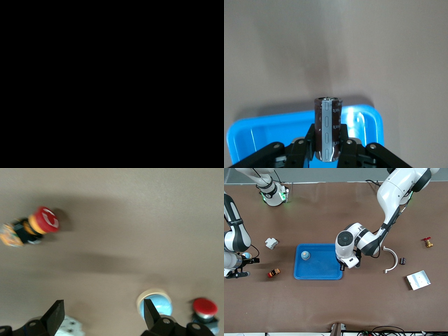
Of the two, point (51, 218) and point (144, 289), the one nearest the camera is point (51, 218).
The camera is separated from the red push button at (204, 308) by 24.9 centimeters.
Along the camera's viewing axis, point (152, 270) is 24.7 centimeters out.
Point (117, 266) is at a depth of 24.4 centimeters.
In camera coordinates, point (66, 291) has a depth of 26.2 centimeters.
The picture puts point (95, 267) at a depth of 24.4 centimeters.
